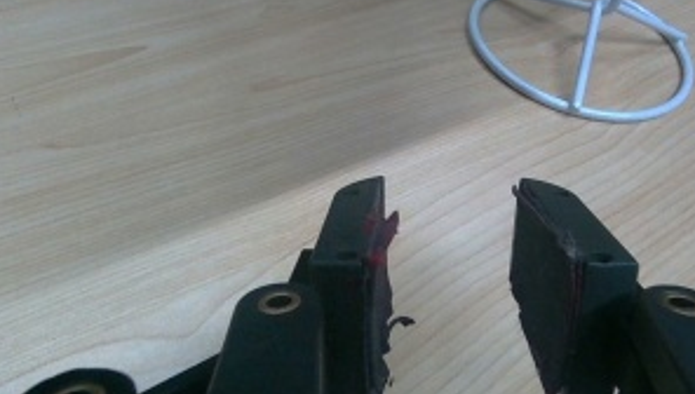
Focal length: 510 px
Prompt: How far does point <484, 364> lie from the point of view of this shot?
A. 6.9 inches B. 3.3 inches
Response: A.

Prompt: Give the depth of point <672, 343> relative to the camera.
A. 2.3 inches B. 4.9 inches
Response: A.

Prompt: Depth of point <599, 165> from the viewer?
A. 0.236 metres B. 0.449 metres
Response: A.

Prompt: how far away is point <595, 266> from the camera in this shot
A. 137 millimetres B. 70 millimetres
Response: B.

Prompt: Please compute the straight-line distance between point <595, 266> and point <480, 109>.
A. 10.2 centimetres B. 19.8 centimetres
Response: B.

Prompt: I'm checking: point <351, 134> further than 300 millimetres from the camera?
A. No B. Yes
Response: A.

